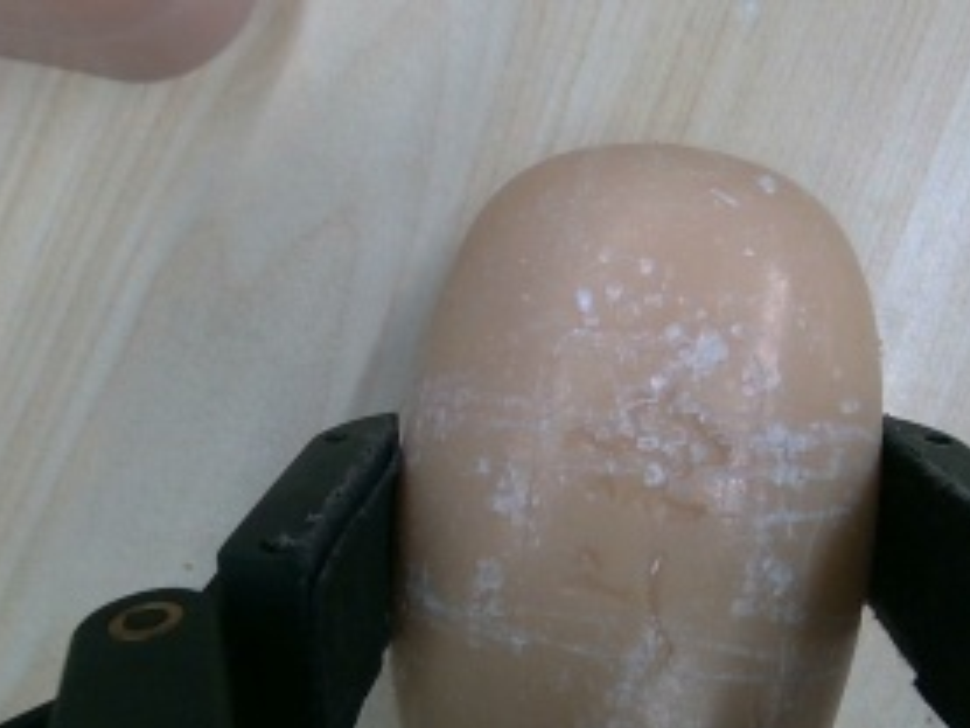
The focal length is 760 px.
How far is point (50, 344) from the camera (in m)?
0.126
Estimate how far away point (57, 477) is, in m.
0.126
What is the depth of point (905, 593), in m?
0.085
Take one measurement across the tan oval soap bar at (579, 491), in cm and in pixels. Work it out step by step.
Actual size ≈ 5.2 cm
Endpoints: (404, 484), (873, 505)
Apparent size = √((873 - 404)² + (505 - 484)²) = 469 px
